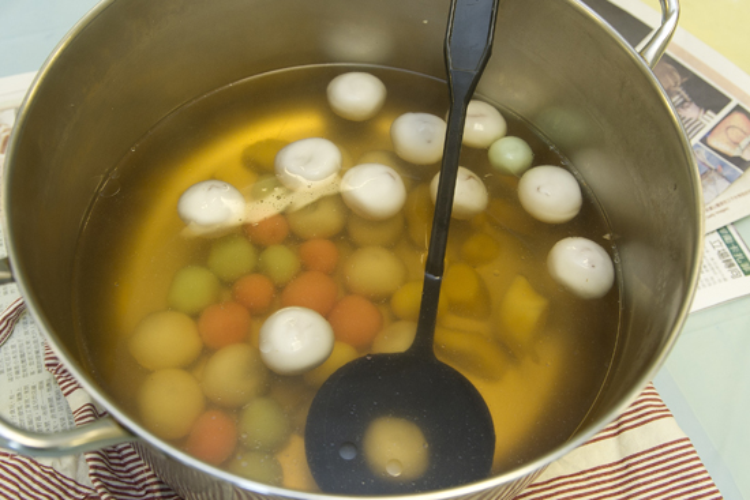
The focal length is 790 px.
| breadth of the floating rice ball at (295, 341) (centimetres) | 3 |
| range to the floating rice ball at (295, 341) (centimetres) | 36 |
